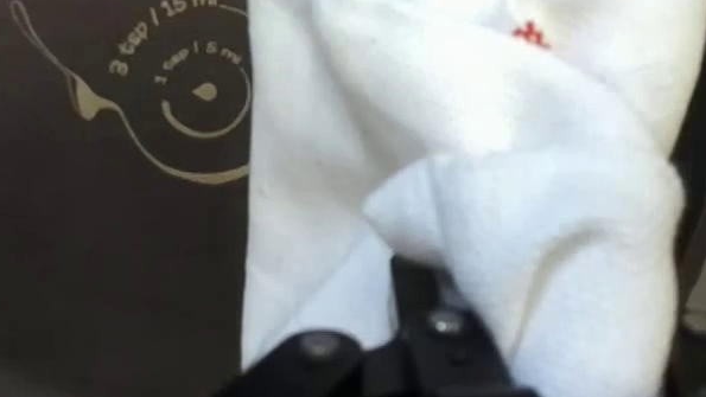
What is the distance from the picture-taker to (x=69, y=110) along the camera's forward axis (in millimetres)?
279

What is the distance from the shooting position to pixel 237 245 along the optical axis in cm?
30.0

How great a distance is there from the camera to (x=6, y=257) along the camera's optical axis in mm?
286

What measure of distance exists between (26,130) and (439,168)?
0.181m

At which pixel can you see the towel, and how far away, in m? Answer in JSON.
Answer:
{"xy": [423, 34], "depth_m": 0.146}

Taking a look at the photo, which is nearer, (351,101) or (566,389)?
(566,389)

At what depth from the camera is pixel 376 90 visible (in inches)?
5.85

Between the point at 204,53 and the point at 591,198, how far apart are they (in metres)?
0.180

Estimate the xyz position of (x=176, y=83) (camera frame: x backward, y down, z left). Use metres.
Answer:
(-0.283, -0.038, 0.058)

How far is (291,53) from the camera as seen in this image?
0.163m

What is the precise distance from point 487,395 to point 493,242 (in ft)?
0.106

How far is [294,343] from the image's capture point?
124 millimetres

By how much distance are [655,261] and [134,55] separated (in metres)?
0.197

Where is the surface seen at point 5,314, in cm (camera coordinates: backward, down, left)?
(-29.0, 3.9, 11.6)

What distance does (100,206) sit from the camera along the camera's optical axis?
0.943ft

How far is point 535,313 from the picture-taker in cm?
12.9

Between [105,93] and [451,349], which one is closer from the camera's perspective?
[451,349]

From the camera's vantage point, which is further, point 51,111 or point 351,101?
point 51,111
